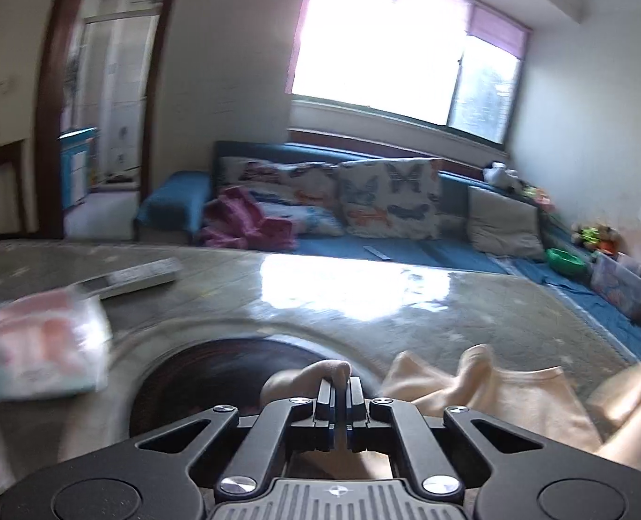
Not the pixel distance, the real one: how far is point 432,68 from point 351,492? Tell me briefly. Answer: The real-world distance between point 432,68 and point 351,492 is approximately 3.13 m.
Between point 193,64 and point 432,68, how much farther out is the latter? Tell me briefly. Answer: Point 432,68 sits deeper in the scene than point 193,64, by 0.92 m.
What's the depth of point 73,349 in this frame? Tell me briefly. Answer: Relative to the camera, point 73,349 sits at a depth of 0.22 m.
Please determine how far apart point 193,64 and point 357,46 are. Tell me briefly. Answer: As the crow flies, point 193,64 to point 357,46 is 1.37 m.
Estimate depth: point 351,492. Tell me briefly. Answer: The depth of point 351,492 is 0.06 m.
